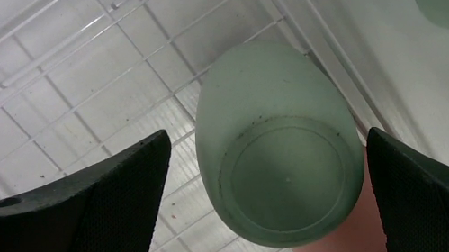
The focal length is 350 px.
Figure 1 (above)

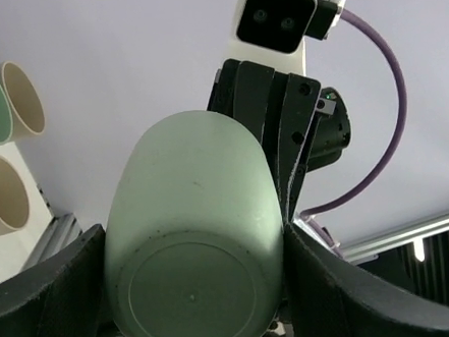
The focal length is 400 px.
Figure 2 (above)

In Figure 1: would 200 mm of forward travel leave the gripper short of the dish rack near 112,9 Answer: No
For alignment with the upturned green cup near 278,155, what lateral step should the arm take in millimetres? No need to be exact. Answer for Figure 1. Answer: 4 right
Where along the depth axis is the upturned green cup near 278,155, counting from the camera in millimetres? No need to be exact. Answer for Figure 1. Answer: 111
